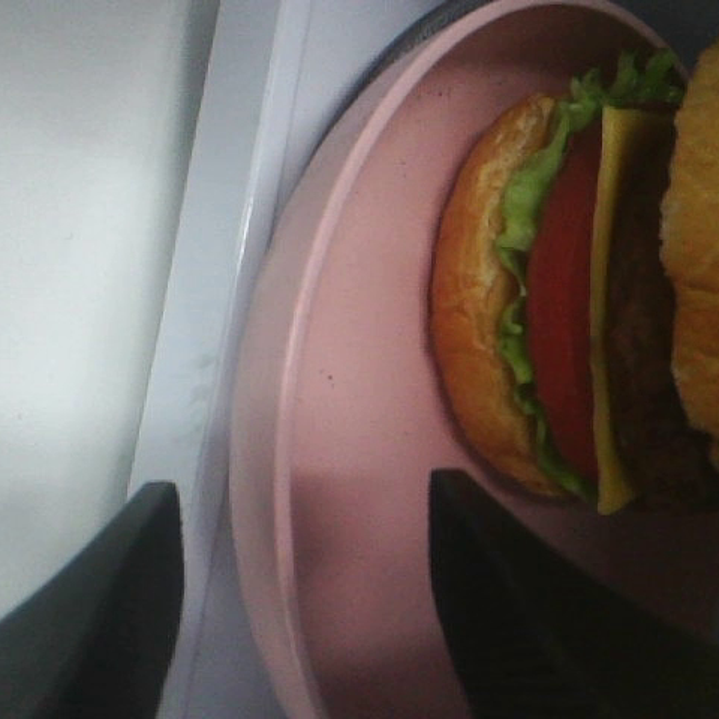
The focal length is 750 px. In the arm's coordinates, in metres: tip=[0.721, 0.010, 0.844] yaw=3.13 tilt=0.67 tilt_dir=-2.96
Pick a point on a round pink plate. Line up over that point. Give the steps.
Round pink plate: pixel (343, 426)
Spot straight below the gripper: (148, 462)
Error right in the picture: about 0.043 m
Error up in the picture: about 0.002 m
Picture right, in the arm's axes = (cos(yaw), sin(yaw)) = (cos(3.13), sin(3.13)) = (-1.000, 0.012)
Picture up, in the arm's axes = (-sin(yaw), cos(yaw)) = (-0.012, -1.000)
Move = error right * picture right + error up * picture up = 0.043 * (-1.000, 0.012) + 0.002 * (-0.012, -1.000) = (-0.043, -0.001) m
New position = tip + move = (0.721, 0.010) + (-0.043, -0.001) = (0.678, 0.009) m
Length of the move = sqrt((-0.043)^2 + (-0.001)^2) = 0.043 m
Lined up before moving (within 0.02 m)? 0.043 >= 0.02, so no
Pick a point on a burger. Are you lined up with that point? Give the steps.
Burger: pixel (605, 268)
Spot straight below the gripper: (148, 462)
Error right in the picture: about 0.078 m
Error up in the picture: about 0.042 m
Picture right, in the arm's axes = (cos(yaw), sin(yaw)) = (cos(3.13), sin(3.13)) = (-1.000, 0.012)
Picture up, in the arm's axes = (-sin(yaw), cos(yaw)) = (-0.012, -1.000)
Move = error right * picture right + error up * picture up = 0.078 * (-1.000, 0.012) + 0.042 * (-0.012, -1.000) = (-0.079, -0.041) m
New position = tip + move = (0.721, 0.010) + (-0.079, -0.041) = (0.642, -0.031) m
Length of the move = sqrt((-0.079)^2 + (-0.041)^2) = 0.089 m
Lined up (within 0.02 m)? 0.089 >= 0.02, so no
